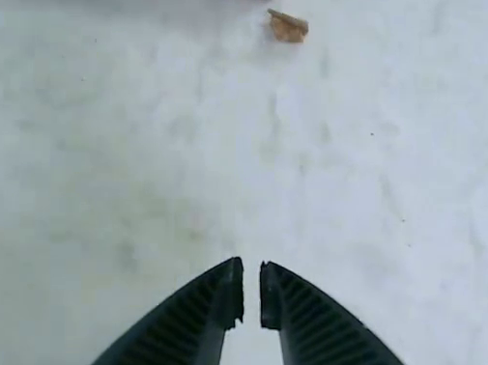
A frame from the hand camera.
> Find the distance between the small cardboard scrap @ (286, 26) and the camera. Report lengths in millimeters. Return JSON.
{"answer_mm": 205}
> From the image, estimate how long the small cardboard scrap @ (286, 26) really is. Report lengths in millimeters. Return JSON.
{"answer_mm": 18}
